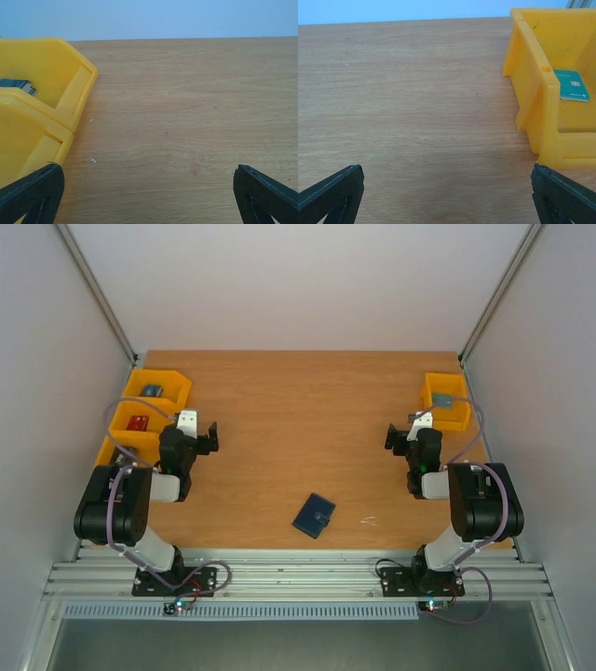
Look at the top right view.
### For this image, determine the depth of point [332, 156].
Estimated at 180 millimetres.

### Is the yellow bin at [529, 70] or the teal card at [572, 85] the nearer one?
Should be the yellow bin.

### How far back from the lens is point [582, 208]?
I'd say 60 millimetres.

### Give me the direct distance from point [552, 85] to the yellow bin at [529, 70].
It's about 53 millimetres.

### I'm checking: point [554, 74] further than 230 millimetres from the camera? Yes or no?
No

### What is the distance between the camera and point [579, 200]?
Somewhere near 62 millimetres.

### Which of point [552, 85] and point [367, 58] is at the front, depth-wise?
The nearer one is point [552, 85].

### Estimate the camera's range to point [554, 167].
151 millimetres from the camera.

